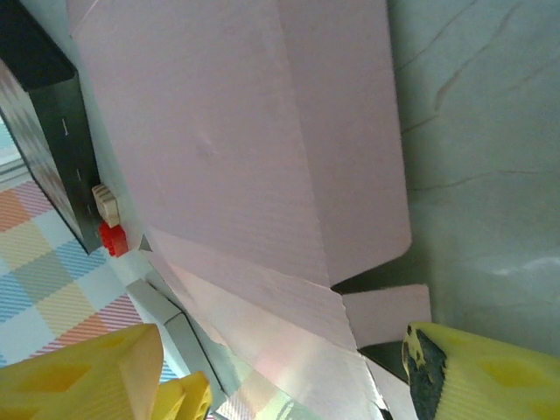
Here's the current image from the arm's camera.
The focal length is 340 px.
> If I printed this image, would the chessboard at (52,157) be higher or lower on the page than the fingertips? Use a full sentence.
The chessboard at (52,157) is higher in the image.
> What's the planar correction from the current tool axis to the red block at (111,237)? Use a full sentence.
To center the red block at (111,237) on the tool axis, the gripper moves 22.6 centimetres to the left and 16.4 centimetres down.
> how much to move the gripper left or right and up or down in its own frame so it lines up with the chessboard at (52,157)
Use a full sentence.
The alignment correction needed for the chessboard at (52,157) in the gripper frame is 22.7 centimetres to the left and 3.0 centimetres down.
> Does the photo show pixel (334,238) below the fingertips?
No.
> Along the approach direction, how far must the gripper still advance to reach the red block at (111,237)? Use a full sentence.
The along-axis distance from the fingertips to the red block at (111,237) works out to 33.1 centimetres.
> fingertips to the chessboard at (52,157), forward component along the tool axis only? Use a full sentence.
The forward distance from the fingertips along the gripper's pointing direction to the chessboard at (52,157) is 26.0 centimetres.
